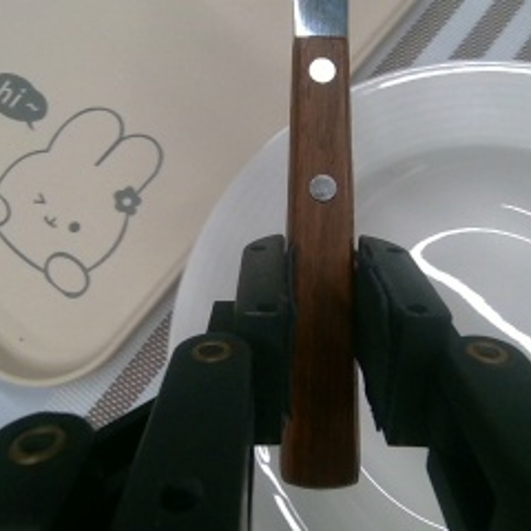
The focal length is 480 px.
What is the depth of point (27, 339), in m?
0.18
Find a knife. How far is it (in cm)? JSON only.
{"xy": [321, 222], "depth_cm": 9.2}
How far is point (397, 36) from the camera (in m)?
0.21
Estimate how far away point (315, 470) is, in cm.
8.9
